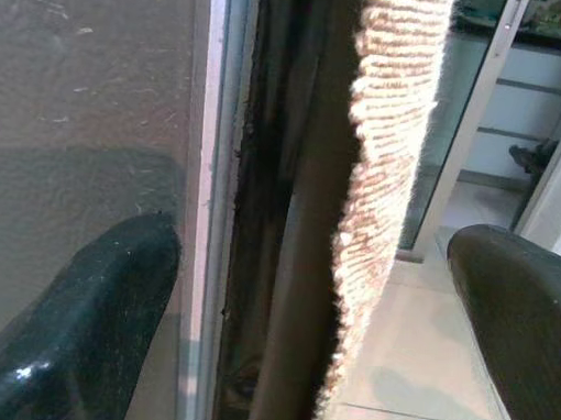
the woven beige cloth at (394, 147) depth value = 7.5cm
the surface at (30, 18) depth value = 8.0cm
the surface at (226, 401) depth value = 13.7cm
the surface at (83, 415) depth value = 6.4cm
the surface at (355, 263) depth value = 7.6cm
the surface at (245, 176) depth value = 9.6cm
